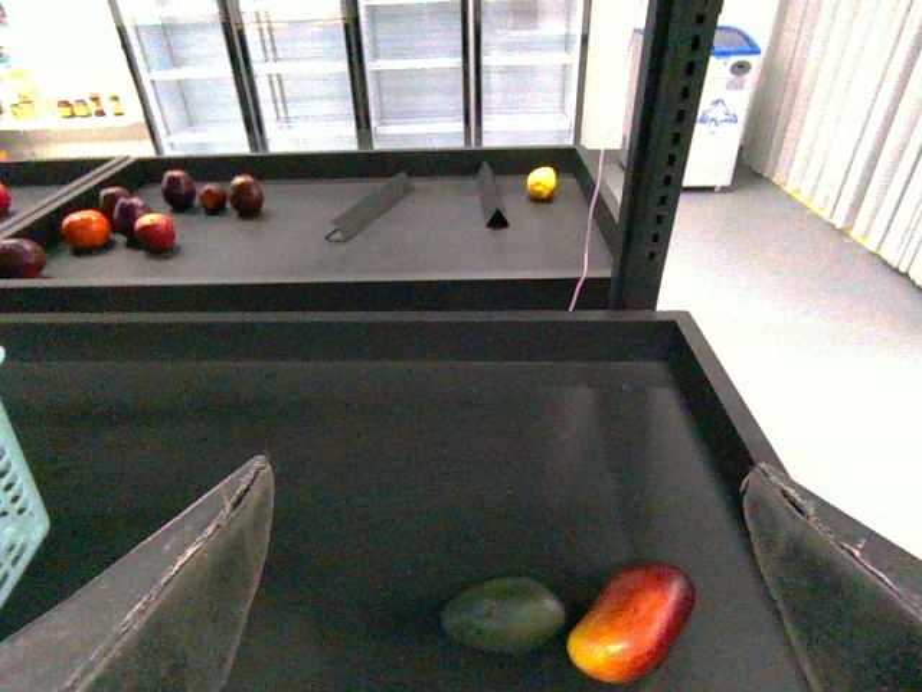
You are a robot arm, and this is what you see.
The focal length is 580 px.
Pushing the dark green oval fruit at (x=504, y=616) to the apple at (x=177, y=186) moves it, in depth from the camera, farther
If the robot picked up the tray at (x=450, y=453), it would carry it to the apple at (x=177, y=186) by moving it to the left in the frame.
In the camera's frame, moving the tray at (x=450, y=453) to where the dark green oval fruit at (x=504, y=616) is takes 1.9 inches right, 3.6 inches down and 8.4 inches back.
Considering only the image's vertical axis, the way the apple at (x=177, y=186) lies from the dark green oval fruit at (x=504, y=616) is up.
